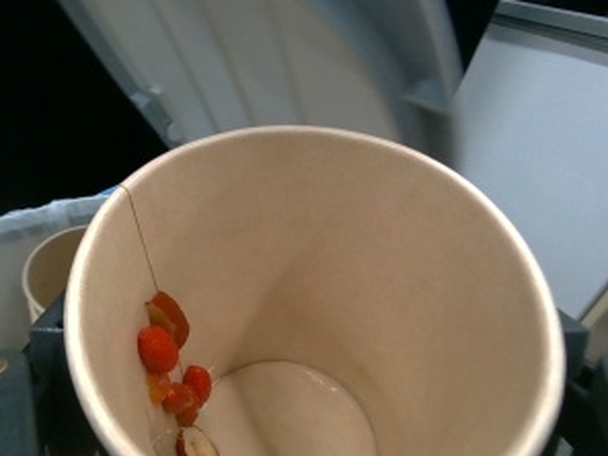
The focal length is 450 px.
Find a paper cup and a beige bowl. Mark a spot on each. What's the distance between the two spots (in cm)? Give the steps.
Paper cup: pixel (44, 274), depth ≈ 23.6 cm
Beige bowl: pixel (346, 268), depth ≈ 12.8 cm
Difference in the image plane ≈ 13.5 cm
Depth difference = 23.6 − 12.8 = 10.8 cm
Distance = √(difference in the image plane² + depth difference²) = √(13.5² + 10.8²) = 17.3 cm
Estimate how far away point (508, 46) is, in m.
1.321
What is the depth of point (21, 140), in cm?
89.1
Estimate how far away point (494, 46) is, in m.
1.355
